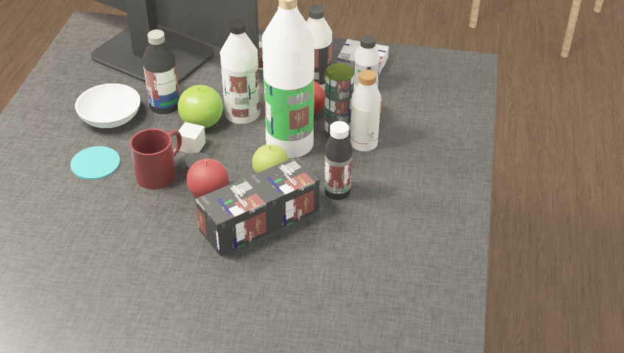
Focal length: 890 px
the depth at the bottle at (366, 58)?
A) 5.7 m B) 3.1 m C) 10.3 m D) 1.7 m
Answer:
D
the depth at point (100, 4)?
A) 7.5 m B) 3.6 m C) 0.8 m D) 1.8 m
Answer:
B
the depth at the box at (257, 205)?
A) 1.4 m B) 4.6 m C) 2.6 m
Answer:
A
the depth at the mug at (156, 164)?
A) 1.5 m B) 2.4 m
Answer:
A
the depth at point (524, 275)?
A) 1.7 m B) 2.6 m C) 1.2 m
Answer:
B
